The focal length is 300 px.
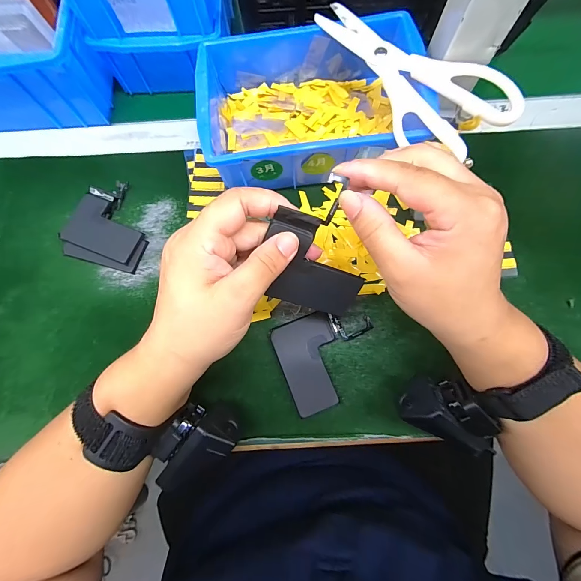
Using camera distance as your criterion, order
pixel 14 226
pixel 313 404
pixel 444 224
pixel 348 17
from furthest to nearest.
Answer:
1. pixel 14 226
2. pixel 348 17
3. pixel 313 404
4. pixel 444 224

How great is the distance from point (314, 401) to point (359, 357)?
55mm

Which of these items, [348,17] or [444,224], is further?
[348,17]

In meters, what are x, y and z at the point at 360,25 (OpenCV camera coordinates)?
(0.062, -0.235, 0.265)

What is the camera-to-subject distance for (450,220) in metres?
0.141

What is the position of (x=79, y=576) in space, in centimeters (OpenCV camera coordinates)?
(-14.7, 20.0, 20.9)

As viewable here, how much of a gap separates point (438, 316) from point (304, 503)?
0.742 feet

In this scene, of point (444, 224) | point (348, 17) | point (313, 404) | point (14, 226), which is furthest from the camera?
point (14, 226)

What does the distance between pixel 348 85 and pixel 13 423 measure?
0.449 metres

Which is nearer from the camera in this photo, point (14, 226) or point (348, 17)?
point (348, 17)

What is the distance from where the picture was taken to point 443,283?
0.150 meters

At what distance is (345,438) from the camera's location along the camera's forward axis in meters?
0.243

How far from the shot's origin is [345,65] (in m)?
0.314

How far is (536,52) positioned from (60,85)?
173.7 cm

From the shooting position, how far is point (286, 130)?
29.9cm

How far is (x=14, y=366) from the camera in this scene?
0.878ft

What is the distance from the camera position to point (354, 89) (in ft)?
1.042

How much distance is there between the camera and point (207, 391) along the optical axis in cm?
24.9

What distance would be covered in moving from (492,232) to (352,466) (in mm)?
314

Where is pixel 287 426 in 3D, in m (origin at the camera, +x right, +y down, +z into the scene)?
(-0.002, 0.113, 0.248)

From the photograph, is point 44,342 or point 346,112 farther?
point 346,112

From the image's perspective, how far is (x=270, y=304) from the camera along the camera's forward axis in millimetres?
274

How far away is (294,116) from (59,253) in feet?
0.890
